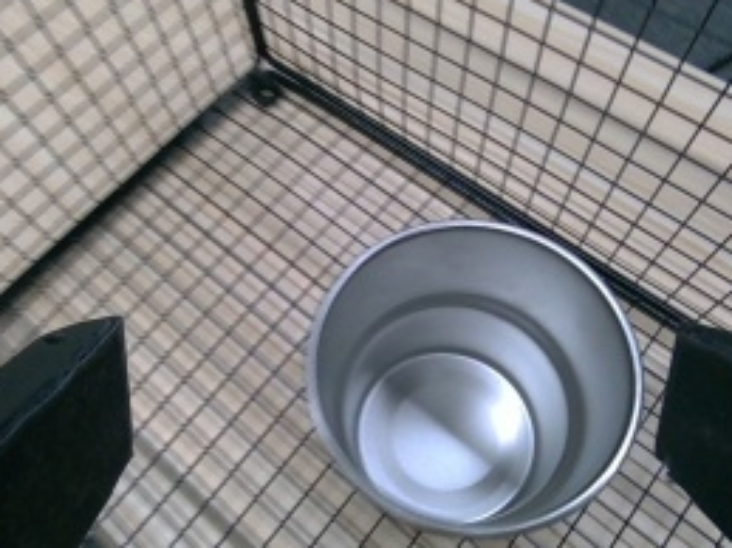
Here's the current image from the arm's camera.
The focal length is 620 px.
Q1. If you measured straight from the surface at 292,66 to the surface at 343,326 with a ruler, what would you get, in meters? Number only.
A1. 0.184

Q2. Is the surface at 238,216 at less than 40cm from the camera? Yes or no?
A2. yes

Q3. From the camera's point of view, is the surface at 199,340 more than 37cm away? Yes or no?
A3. no

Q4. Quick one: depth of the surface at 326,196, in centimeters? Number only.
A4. 27.6

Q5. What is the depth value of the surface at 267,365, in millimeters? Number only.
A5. 242

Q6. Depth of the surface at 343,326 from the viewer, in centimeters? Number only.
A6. 16.7

